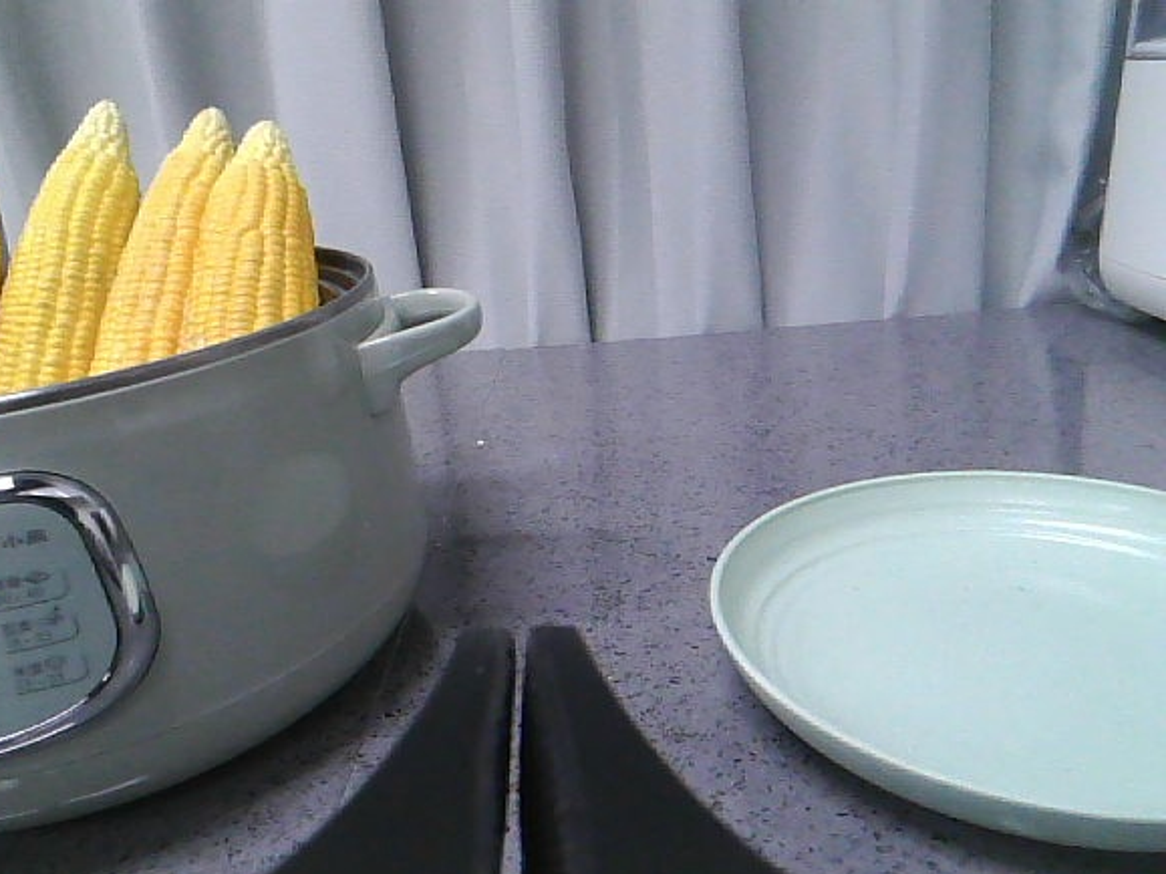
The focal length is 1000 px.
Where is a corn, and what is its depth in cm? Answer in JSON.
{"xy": [69, 250], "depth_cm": 39.8}
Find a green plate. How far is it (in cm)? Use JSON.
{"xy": [965, 645], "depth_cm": 32.7}
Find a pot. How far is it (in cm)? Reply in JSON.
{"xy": [262, 546], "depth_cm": 28.3}
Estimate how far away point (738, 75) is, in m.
0.68
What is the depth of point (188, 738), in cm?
28.1
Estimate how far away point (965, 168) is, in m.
0.69
